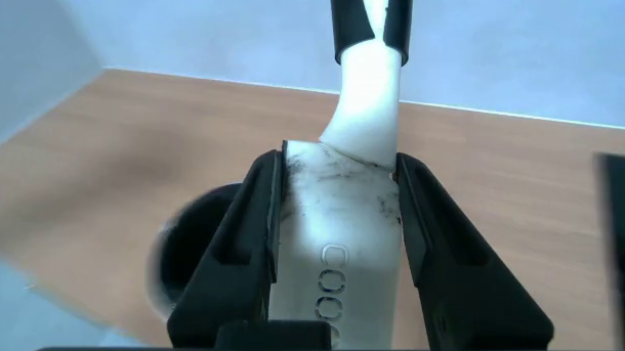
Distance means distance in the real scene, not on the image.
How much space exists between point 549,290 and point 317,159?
458 mm

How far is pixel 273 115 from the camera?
2.429 feet

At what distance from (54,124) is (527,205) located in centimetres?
114.0

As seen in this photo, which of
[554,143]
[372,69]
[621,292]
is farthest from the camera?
[554,143]

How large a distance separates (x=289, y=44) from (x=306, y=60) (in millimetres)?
50

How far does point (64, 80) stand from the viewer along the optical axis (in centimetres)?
94.9

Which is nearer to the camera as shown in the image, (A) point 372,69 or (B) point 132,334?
(A) point 372,69

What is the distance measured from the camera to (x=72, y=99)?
3.198 feet

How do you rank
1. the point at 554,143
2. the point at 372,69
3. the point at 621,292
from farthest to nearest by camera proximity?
the point at 554,143
the point at 621,292
the point at 372,69

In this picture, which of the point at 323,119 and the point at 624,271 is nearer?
the point at 624,271

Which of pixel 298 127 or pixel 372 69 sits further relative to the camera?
pixel 298 127

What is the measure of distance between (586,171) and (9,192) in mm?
1191

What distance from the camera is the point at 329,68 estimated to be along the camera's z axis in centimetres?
71.8

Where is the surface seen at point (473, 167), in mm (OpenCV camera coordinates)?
(282, -14, 582)

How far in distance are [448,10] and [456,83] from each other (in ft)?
0.443

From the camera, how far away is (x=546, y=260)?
453 mm

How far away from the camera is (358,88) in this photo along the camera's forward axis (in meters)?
0.129

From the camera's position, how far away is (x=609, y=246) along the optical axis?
44.8 centimetres

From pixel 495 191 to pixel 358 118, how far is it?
0.502 meters

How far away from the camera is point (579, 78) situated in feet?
1.691

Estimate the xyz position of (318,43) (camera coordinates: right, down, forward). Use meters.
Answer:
(0.012, -0.273, 0.688)

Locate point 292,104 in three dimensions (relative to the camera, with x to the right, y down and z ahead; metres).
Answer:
(-0.044, -0.157, 0.742)

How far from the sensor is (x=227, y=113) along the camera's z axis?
2.558 feet
